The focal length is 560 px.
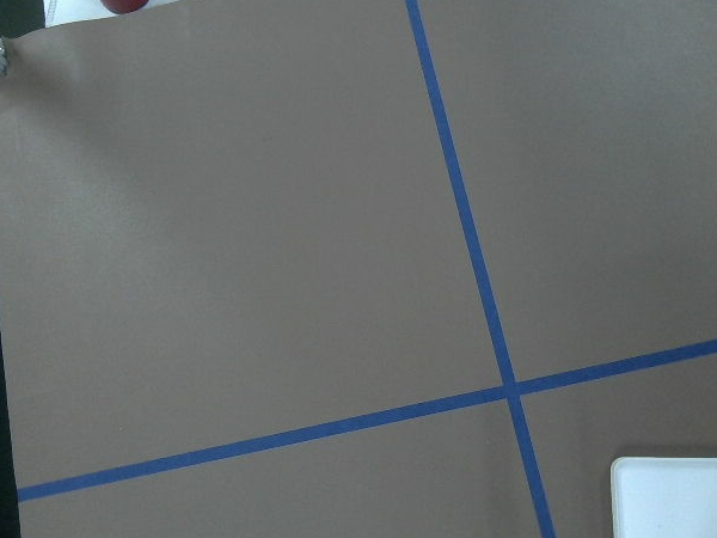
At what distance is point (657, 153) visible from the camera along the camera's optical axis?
0.461m

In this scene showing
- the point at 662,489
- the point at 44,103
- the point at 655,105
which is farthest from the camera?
the point at 44,103

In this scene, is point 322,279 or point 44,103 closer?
point 322,279

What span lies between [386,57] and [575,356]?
301 mm

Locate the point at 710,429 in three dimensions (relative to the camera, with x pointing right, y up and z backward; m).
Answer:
(0.266, -0.121, -0.419)

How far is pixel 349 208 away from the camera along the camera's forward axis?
18.54 inches

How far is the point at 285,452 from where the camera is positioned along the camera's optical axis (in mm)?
437

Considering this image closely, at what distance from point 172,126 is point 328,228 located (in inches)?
6.73

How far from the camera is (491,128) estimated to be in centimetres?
47.6

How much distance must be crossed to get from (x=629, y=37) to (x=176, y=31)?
16.02 inches

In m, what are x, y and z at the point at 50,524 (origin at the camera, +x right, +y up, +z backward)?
(-0.239, -0.199, -0.432)

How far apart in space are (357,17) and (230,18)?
119 millimetres

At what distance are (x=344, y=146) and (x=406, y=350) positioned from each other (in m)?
0.183

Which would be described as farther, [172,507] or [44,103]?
[44,103]

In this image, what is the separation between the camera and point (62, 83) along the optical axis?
0.509 m

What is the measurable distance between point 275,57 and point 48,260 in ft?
0.873

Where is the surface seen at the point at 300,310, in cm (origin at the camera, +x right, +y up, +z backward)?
(-4.8, -3.4, -45.7)

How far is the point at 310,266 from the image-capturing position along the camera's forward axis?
46.4cm

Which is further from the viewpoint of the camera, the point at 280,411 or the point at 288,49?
the point at 288,49

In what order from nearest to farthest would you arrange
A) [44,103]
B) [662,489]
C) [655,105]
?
[662,489]
[655,105]
[44,103]

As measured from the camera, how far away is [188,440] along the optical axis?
443 millimetres

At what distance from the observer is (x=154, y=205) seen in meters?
0.483

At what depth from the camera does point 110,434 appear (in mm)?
446
